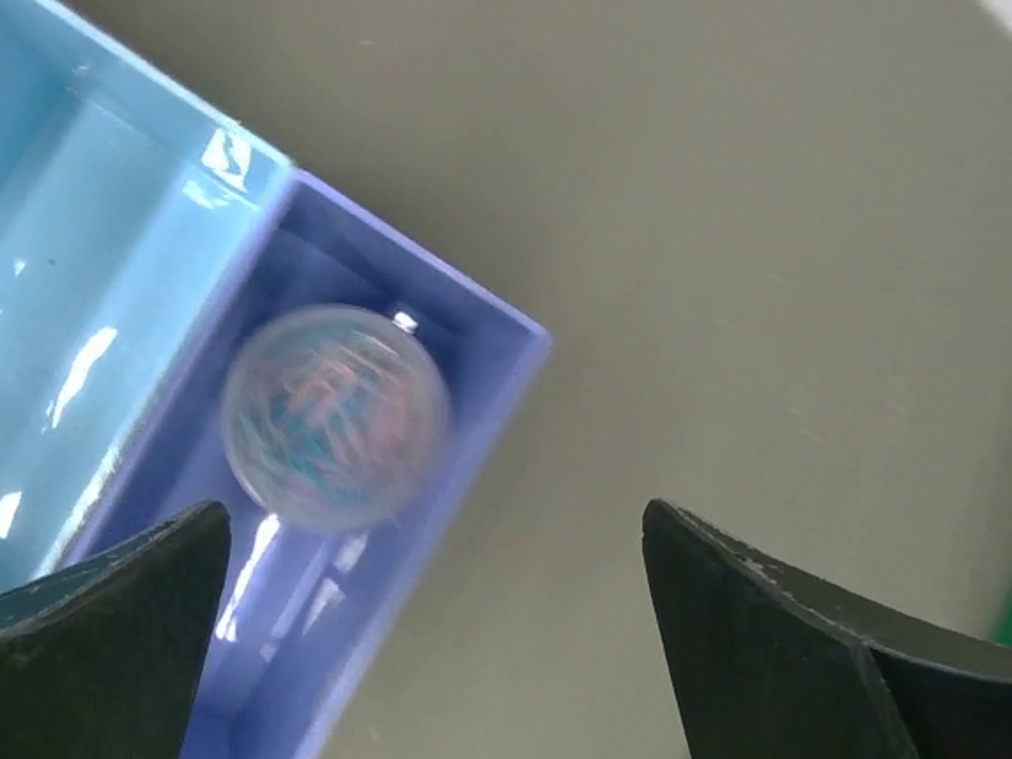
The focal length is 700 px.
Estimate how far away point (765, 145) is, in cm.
27.2
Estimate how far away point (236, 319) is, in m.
0.23
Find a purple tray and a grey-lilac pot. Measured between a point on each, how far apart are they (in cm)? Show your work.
Purple tray: at (363, 607), depth: about 18.8 cm
Grey-lilac pot: at (337, 416), depth: about 19.5 cm
Difference across the image: about 5.3 cm
Depth difference = 19.5 - 18.8 = 0.7 cm
Straight-line distance = sqrt(difference across the image^2 + depth difference^2) = sqrt(5.3^2 + 0.7^2) = 5.3 cm
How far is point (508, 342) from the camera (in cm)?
18.8
